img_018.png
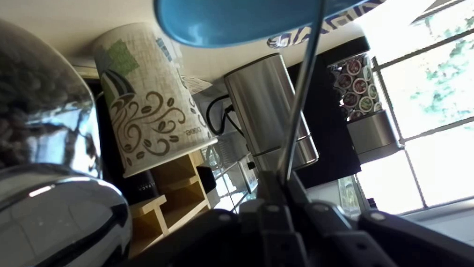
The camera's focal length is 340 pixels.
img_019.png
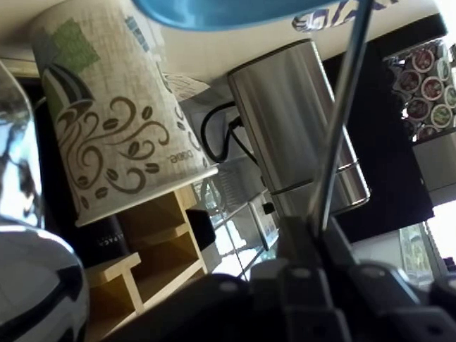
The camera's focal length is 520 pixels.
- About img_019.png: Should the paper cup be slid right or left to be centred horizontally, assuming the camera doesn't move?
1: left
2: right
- 2: right
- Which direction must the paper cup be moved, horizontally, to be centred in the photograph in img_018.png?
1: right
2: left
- 1: right
